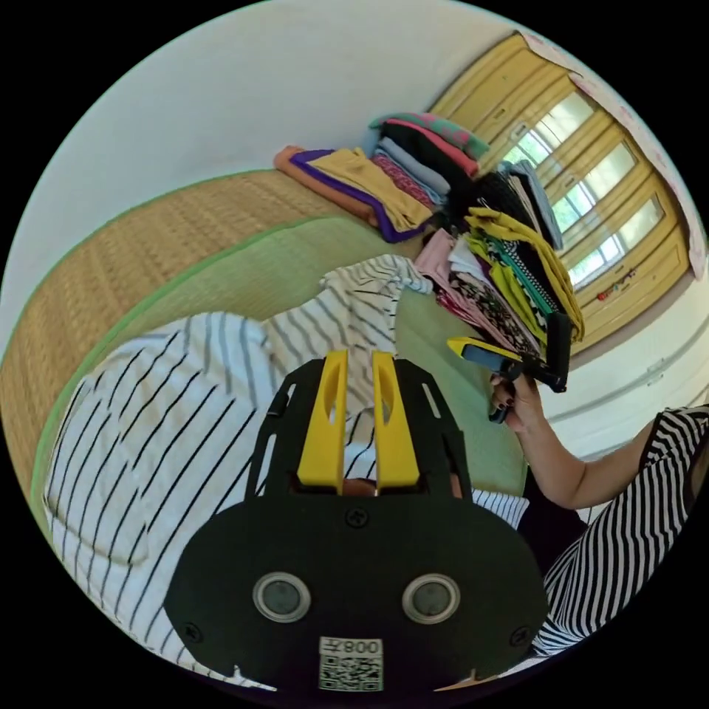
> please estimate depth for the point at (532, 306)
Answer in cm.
48.1
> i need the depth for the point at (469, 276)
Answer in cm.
56.2
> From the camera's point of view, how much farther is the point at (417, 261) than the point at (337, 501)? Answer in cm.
55.8
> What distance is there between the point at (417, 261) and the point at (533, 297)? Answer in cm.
38.1
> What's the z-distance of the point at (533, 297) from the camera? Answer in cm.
46.7
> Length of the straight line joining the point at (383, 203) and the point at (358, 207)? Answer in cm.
8.0
